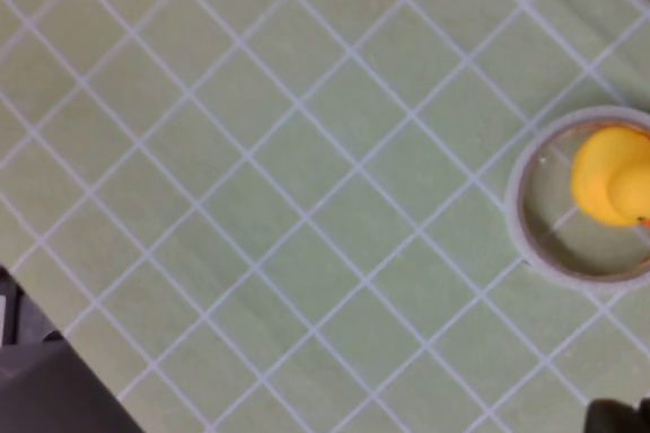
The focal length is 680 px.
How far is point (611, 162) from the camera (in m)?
0.328
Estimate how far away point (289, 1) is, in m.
0.370
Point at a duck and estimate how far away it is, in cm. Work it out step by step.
Position in the image: (623, 178)
Endpoints: (621, 226), (624, 127)
Size in pixels = sqrt((624 - 621)^2 + (226 - 127)^2) = 99 px
Actual size: about 4.8 cm
Depth = focal length * actual size / size in pixels = 680 * 4.8 / 99 = 33.0 cm
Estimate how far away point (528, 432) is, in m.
0.358
